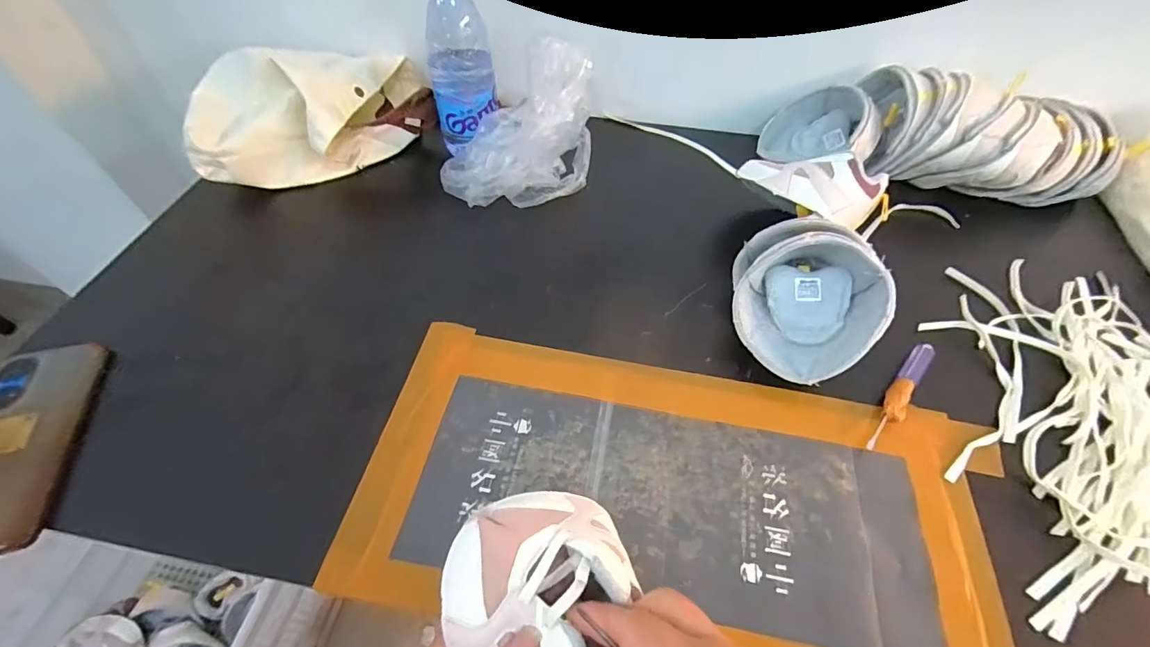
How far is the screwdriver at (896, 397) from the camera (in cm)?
38.9
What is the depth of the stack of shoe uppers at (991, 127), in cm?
52.3
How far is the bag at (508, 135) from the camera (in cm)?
50.6
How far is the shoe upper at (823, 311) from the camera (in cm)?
40.6
